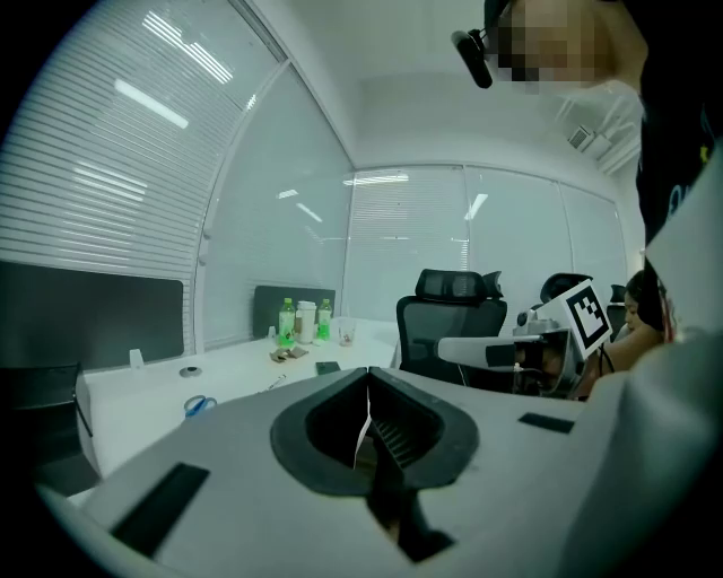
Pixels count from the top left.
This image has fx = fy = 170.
what is distance of the point at (233, 360) to the camera
a. 0.15 metres
b. 0.46 metres
c. 0.27 metres
d. 0.79 metres
b
Identify whichever of the point at (464, 219) and the point at (207, 297) lies farther from the camera.
a. the point at (207, 297)
b. the point at (464, 219)
b
Say the depth of the point at (418, 159).
a. 1.51 metres
b. 2.21 metres
c. 4.76 metres
d. 3.24 metres
a
Tell me the distance between the camera and the point at (353, 244).
a. 0.79 metres
b. 1.67 metres
c. 0.37 metres
b
